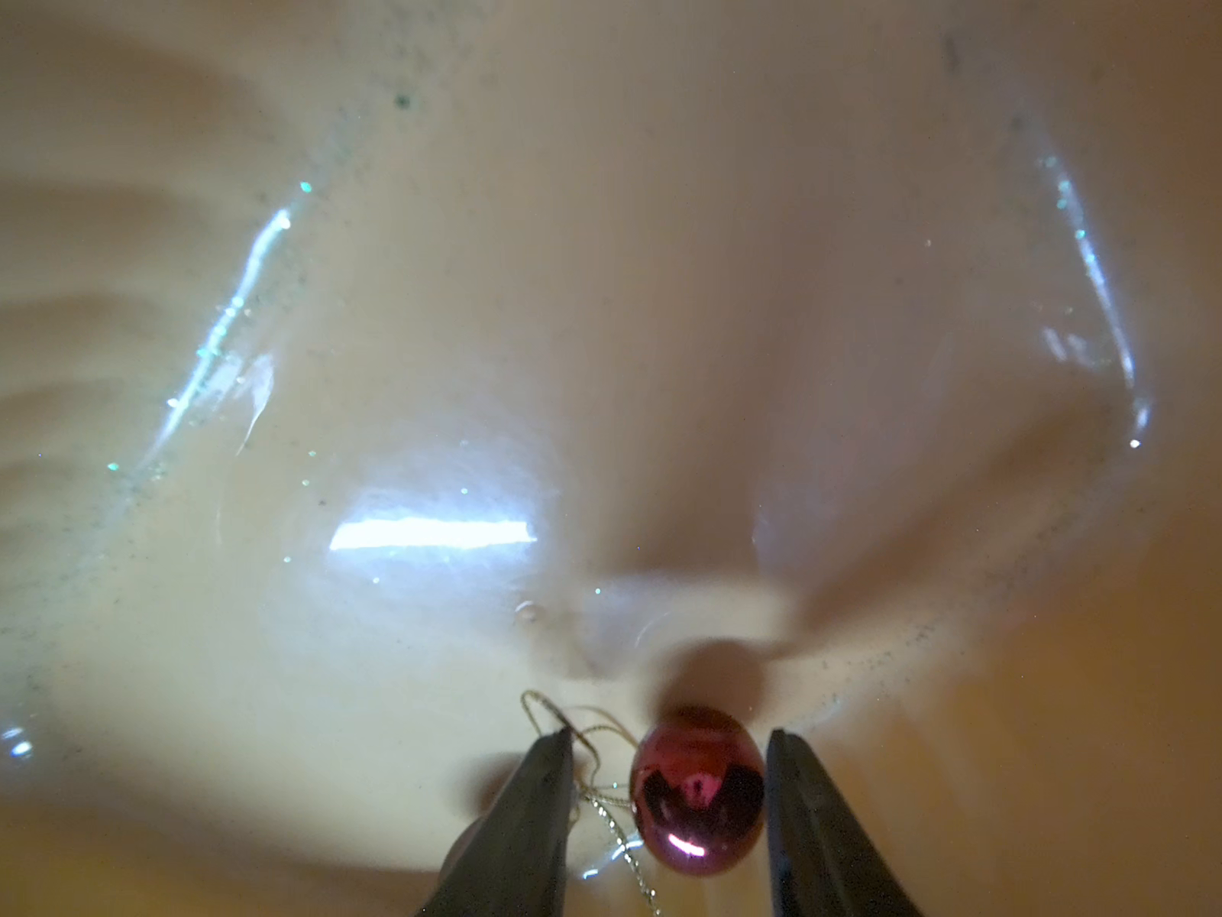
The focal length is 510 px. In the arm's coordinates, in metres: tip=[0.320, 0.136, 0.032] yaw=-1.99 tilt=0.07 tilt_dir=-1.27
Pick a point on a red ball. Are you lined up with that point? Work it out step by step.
Red ball: pixel (695, 766)
Going straight down, the gripper lands at: (667, 734)
Offset right in the picture ~ 0.005 m
Offset up in the picture ~ -0.003 m
Picture right, in the arm's axes = (cos(yaw), sin(yaw)) = (cos(-1.99), sin(-1.99)) = (-0.407, -0.913)
Picture up, in the arm's axes = (-sin(yaw), cos(yaw)) = (0.913, -0.407)
Move = offset right * picture right + offset up * picture up = 0.005 * (-0.407, -0.913) + (-0.003) * (0.913, -0.407) = (-0.005, -0.003) m
Goal = tip + move = (0.320, 0.136) + (-0.005, -0.003) = (0.315, 0.133) m
Length of the move = sqrt((-0.005)**2 + (-0.003)**2) = 0.006 m
Lined up (within 0.02 m)? 0.006 < 0.02, so yes
